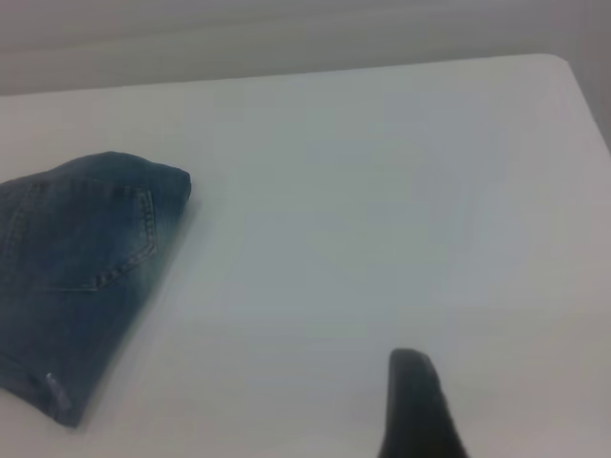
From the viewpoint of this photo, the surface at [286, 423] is 45.2 centimeters away.
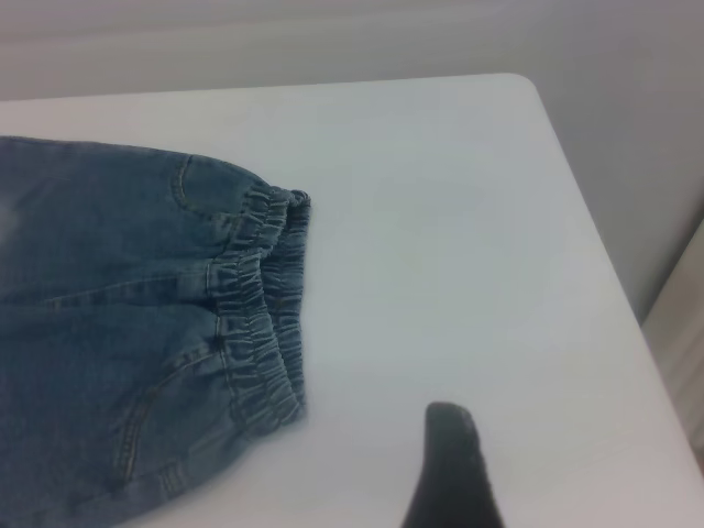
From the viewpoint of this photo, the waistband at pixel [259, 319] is 51.9 centimeters away.
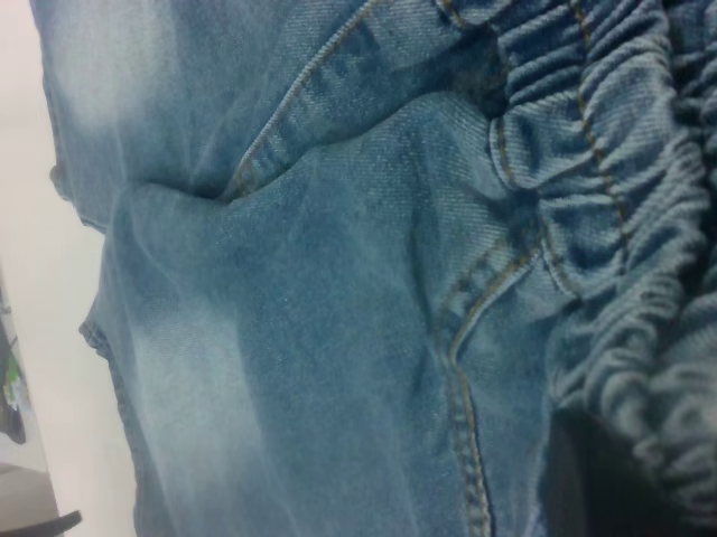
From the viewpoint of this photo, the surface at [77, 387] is 67.3 centimeters away.
